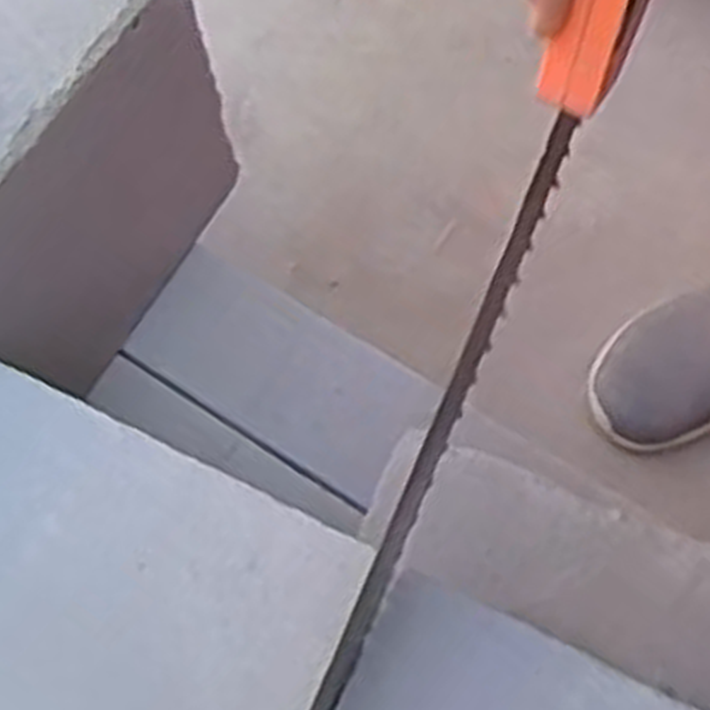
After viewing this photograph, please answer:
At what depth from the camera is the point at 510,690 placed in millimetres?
434

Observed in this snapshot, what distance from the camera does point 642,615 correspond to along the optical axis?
0.511 metres

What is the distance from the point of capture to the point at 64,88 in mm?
468

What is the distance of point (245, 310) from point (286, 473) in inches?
3.75

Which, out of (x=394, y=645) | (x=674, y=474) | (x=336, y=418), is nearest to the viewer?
(x=394, y=645)

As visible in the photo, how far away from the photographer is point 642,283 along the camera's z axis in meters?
1.061

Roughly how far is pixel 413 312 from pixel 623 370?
0.619 ft

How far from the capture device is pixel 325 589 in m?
0.448

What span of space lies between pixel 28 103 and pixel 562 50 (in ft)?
0.697

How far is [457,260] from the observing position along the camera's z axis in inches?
42.34

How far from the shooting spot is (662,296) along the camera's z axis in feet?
3.488

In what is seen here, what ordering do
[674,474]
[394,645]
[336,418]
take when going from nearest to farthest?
[394,645] < [336,418] < [674,474]

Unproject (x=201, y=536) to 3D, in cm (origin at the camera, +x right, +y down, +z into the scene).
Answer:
(-5.7, 6.6, 45.8)

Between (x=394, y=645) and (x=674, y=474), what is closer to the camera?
(x=394, y=645)

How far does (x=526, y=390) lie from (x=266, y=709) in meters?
0.644

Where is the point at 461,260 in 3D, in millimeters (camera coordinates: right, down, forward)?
(94, -85, 1075)

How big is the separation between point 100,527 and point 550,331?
663 mm

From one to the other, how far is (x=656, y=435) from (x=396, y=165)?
332 millimetres

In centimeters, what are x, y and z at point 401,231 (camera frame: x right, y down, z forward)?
(4.2, -11.2, 108.3)

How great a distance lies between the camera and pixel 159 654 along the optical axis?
1.463 ft

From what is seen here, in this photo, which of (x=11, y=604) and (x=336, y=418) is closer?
(x=11, y=604)

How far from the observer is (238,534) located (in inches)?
17.99
